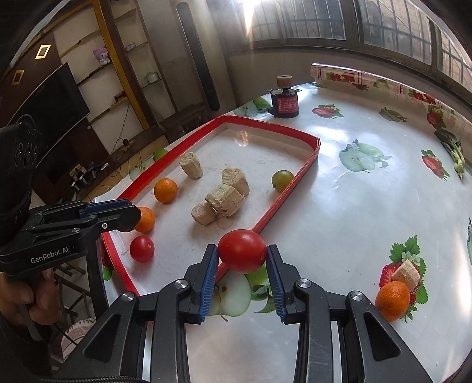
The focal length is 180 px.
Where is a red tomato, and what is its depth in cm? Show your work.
Position in the image: (241, 249)
Edges: (224, 235), (261, 265)
Size in pixels = sqrt((261 - 224)**2 + (265 - 235)**2) = 48 px
Actual size ~ 3.1 cm
Depth = focal length * actual size / size in pixels = 180 * 3.1 / 48 = 11.6 cm
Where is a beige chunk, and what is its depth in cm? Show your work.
Position in the image: (233, 177)
Edges: (222, 170), (248, 186)
Size in pixels = sqrt((248 - 222)**2 + (186 - 170)**2) = 31 px
Actual size ~ 3.7 cm
Depth = focal length * actual size / size in pixels = 180 * 3.7 / 31 = 21.5 cm
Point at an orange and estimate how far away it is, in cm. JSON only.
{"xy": [166, 186], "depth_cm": 23.3}
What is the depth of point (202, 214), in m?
0.199
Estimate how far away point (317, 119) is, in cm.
32.8
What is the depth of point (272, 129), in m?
0.281
